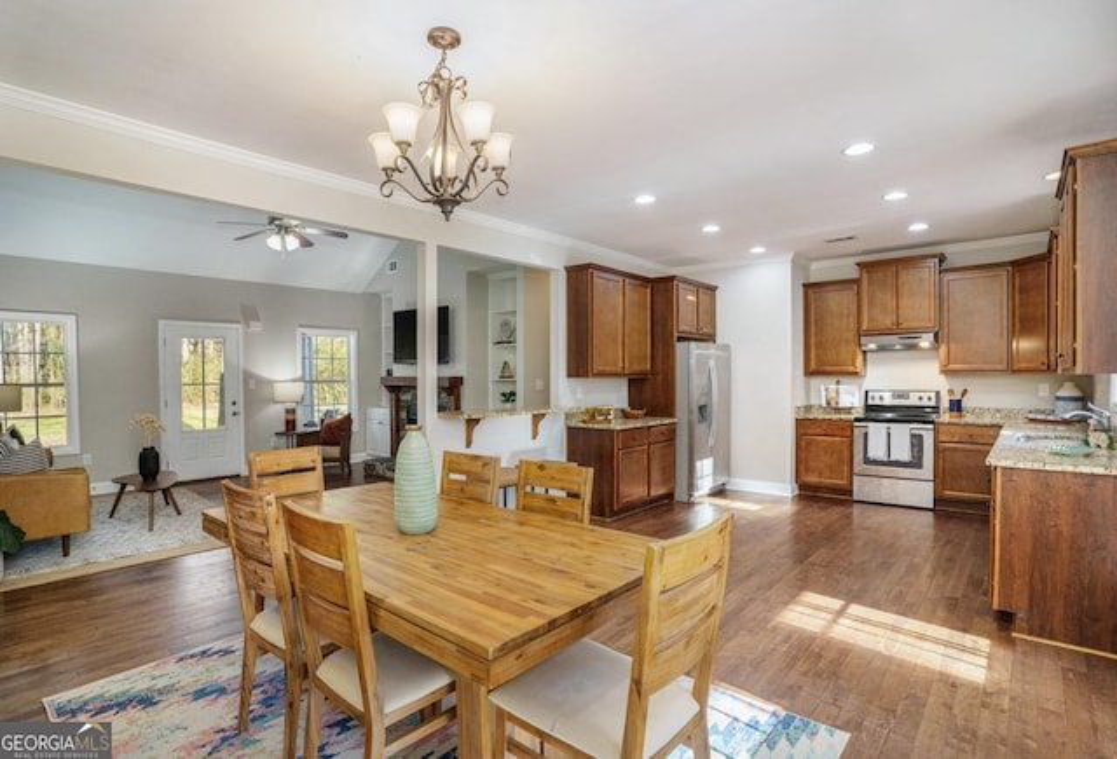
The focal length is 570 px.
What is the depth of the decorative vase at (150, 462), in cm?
533.2
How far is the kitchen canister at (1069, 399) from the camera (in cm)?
508.2
